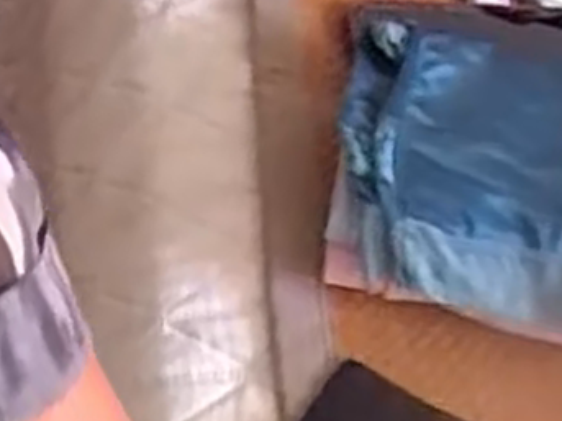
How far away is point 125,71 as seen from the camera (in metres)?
0.597

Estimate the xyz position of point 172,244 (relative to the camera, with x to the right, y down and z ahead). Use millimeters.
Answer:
(-48, 15, 536)

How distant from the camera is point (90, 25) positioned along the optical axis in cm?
62.3

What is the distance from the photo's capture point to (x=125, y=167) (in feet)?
1.897

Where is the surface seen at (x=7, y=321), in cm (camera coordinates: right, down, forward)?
(-6.1, 2.5, 26.6)

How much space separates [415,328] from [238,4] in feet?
0.629

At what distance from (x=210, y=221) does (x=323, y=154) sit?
6.2 centimetres

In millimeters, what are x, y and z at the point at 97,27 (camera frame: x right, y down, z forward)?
(-95, -95, 619)

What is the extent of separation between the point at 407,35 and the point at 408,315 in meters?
0.125

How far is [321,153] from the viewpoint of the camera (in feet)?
1.840

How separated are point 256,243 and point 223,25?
0.127m

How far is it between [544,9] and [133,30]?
21.5 cm

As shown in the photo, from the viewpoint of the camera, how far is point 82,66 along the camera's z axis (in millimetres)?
613

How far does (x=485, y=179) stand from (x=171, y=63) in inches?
6.68

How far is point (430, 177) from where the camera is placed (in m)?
0.518

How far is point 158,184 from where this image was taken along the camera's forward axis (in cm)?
56.4

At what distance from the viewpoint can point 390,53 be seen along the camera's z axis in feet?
1.787
